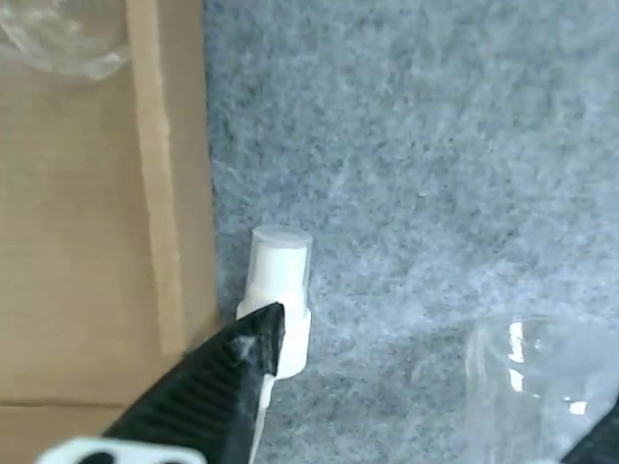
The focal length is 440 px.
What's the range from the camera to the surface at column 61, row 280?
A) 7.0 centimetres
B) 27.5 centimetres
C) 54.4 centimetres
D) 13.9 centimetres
D)
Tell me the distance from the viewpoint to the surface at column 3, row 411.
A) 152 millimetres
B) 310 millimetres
A)
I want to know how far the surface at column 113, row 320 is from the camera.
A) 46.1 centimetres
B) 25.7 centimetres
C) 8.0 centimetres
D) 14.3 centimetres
D)
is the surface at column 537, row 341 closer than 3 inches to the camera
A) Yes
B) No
B)
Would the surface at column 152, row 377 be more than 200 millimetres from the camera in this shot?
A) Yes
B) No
B)
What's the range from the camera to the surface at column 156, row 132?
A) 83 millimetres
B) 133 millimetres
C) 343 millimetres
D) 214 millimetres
A)
